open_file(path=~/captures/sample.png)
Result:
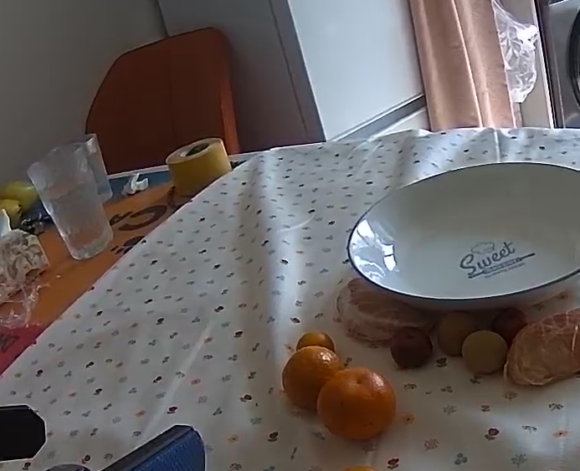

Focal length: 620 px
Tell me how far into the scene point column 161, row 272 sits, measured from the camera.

62 centimetres

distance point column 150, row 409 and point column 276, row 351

10 centimetres

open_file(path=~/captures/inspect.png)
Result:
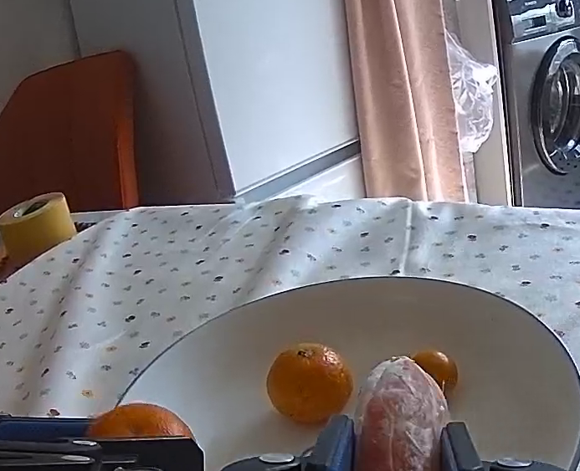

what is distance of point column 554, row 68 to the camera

169 centimetres

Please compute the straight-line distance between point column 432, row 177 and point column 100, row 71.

76 centimetres

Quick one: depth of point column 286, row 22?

114 centimetres

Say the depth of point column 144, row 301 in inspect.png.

46 centimetres

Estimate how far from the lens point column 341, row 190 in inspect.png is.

129 centimetres

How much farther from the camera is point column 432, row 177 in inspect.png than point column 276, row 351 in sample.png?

93 centimetres

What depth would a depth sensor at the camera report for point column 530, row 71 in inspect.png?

162 centimetres

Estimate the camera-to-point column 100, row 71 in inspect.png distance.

121 centimetres

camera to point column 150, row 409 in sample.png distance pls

43 centimetres

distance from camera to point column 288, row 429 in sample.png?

37 centimetres

